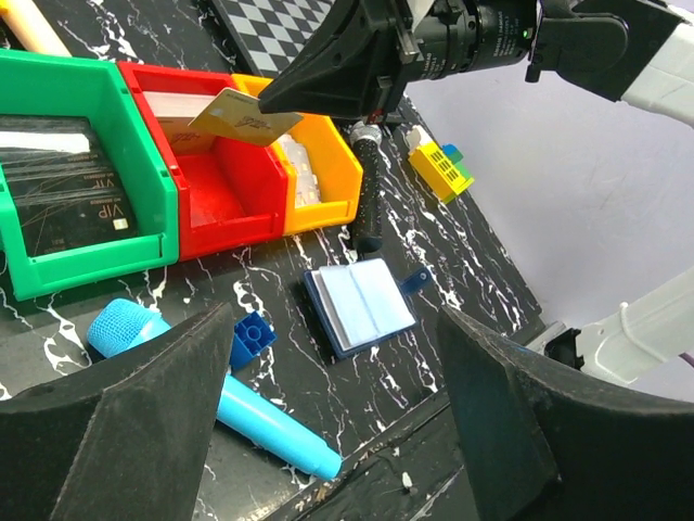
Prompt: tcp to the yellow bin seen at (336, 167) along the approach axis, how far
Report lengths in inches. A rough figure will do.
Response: Still 14 in.

